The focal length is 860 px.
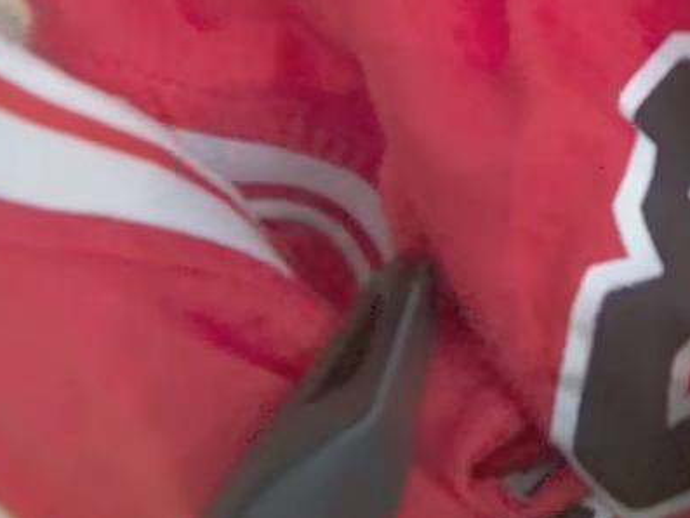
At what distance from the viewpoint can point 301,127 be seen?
125 mm

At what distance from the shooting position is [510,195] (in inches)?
3.49

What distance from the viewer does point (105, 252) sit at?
0.111 metres

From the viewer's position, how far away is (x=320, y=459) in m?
0.080

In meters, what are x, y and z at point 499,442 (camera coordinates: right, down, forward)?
(0.018, 0.022, 0.101)

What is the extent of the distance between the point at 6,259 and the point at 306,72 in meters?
0.043

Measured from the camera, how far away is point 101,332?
4.23 inches

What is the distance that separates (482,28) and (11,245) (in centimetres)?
6.0

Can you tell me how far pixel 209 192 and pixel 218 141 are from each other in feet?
0.046

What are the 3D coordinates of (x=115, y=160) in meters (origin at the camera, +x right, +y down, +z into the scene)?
(-0.026, -0.012, 0.115)

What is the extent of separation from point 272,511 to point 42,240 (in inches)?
2.03

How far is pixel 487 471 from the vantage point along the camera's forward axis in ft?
0.336

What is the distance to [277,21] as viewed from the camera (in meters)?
0.123

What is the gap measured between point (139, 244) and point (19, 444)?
0.025m

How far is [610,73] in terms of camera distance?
0.087 metres

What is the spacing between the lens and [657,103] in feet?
0.283

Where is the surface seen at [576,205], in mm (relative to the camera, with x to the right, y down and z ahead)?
(24, -5, 86)
